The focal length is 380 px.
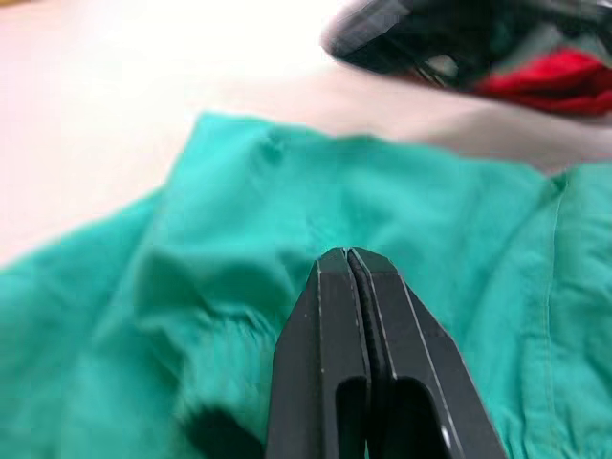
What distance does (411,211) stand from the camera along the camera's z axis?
0.125 metres

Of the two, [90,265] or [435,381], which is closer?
[435,381]

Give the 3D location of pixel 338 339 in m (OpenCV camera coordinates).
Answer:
(0.005, 0.018, 0.061)

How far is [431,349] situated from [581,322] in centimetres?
7.1

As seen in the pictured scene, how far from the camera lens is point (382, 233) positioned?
0.116 metres

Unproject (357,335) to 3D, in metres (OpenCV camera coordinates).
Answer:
(0.008, 0.018, 0.062)

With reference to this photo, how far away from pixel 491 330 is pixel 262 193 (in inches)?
3.20

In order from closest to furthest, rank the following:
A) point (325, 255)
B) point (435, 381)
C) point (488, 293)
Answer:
point (435, 381), point (325, 255), point (488, 293)

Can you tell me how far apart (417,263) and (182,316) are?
6.7cm

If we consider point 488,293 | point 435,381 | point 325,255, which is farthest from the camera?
point 488,293

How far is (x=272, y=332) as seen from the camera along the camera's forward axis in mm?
82

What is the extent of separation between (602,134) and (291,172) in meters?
0.262

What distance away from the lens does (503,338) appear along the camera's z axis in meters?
0.102

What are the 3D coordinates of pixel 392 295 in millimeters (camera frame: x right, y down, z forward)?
(16, 12, 69)

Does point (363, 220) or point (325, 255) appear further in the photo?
point (363, 220)

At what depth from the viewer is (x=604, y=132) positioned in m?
0.271

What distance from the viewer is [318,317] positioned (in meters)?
0.065

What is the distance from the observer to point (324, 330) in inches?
2.45

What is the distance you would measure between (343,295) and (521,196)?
0.363 ft

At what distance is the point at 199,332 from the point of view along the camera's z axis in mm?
82

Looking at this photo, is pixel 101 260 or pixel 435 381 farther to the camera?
pixel 101 260

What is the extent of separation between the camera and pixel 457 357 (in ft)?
0.201
